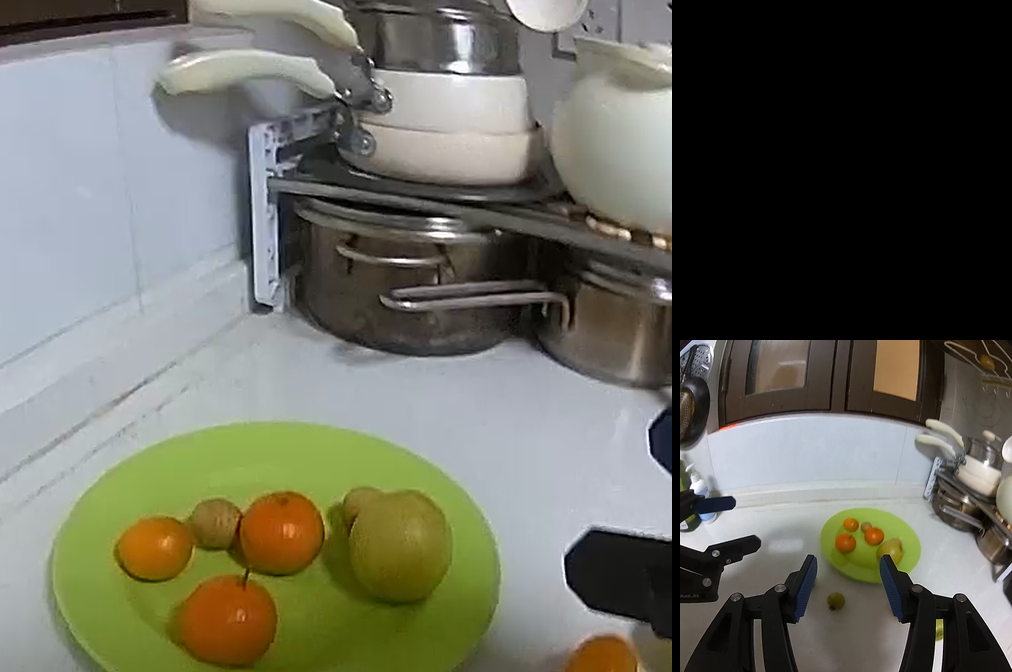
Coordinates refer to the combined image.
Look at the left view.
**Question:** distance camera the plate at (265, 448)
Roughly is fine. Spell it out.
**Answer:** Four hundred thirty-eight millimetres.

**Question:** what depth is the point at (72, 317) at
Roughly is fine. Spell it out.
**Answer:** Four hundred seventy-seven millimetres.

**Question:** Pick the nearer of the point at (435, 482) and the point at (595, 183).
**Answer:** The point at (435, 482).

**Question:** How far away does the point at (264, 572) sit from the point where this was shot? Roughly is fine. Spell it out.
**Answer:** Three hundred forty-seven millimetres.

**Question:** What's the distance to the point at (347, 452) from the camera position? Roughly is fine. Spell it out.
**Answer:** Four hundred thirty-seven millimetres.

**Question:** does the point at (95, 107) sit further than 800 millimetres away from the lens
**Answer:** No.

